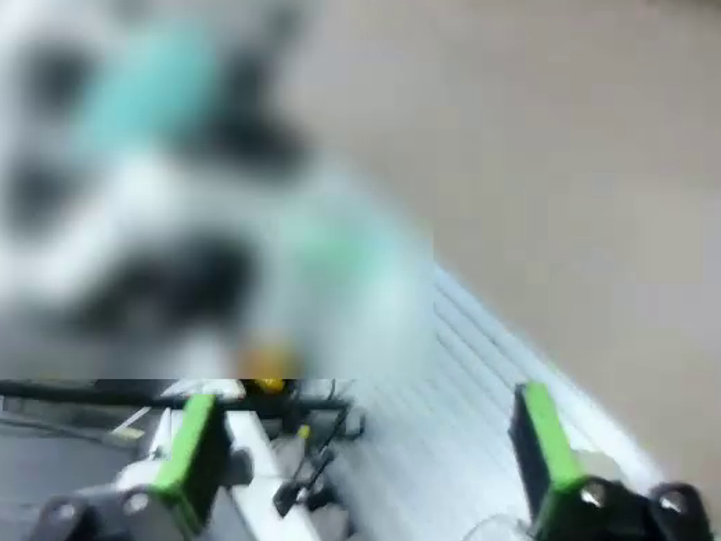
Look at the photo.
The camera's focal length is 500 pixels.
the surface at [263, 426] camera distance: 962 mm
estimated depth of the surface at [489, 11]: 605 mm
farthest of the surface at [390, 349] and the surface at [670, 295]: The surface at [390, 349]
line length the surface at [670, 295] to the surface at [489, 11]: 445 mm
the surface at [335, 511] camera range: 831 mm
